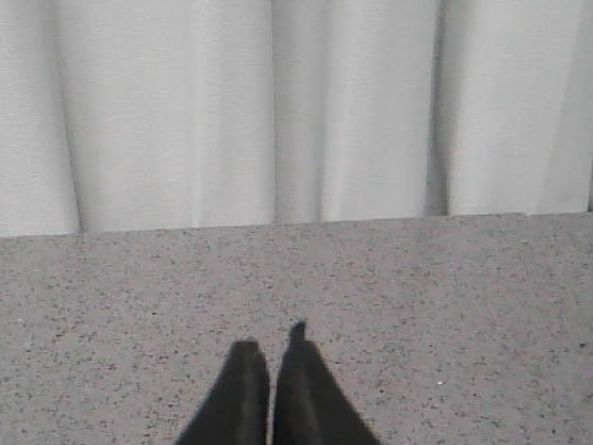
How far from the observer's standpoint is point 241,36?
497 millimetres

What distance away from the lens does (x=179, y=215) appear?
0.585 m

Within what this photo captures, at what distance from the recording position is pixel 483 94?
0.577 m

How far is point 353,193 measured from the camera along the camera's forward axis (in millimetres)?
593

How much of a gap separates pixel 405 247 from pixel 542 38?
0.191 metres

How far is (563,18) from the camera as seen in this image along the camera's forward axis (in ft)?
1.766

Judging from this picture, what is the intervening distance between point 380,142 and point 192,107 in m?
0.154

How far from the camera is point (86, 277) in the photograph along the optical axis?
510 millimetres

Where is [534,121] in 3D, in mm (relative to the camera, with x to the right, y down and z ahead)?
(193, -83, 587)

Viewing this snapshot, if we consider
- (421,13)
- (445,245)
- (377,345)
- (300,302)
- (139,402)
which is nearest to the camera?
(139,402)

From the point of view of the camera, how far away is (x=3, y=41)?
47.9 cm

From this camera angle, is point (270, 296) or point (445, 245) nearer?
point (270, 296)

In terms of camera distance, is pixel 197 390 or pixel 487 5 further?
pixel 487 5

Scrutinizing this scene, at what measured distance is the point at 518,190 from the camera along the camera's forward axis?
62.2cm

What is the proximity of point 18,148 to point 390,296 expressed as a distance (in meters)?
0.291

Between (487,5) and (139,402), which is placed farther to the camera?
(487,5)

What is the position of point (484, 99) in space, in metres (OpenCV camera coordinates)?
(0.152, -0.099, 0.578)

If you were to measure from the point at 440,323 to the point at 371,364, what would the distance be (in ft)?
0.219

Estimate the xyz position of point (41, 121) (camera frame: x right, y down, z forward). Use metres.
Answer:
(-0.186, -0.074, 0.516)

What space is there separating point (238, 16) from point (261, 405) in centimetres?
43.1

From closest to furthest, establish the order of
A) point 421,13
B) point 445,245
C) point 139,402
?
point 139,402 → point 421,13 → point 445,245

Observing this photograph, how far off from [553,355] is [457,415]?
91 mm

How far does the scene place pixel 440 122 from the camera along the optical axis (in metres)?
0.605
